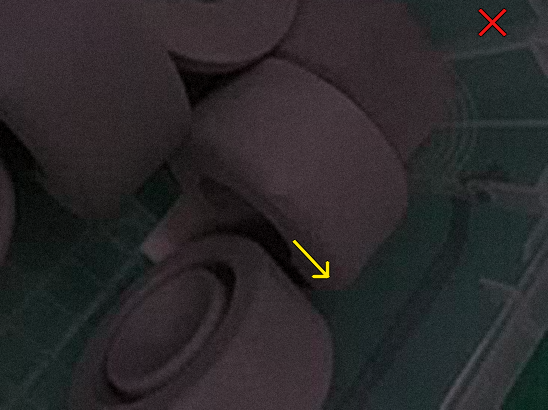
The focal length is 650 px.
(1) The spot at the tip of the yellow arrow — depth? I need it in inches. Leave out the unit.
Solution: 10.1
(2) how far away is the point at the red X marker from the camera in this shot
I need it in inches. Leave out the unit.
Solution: 9.8
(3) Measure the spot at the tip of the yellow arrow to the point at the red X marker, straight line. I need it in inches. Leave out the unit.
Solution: 4.6
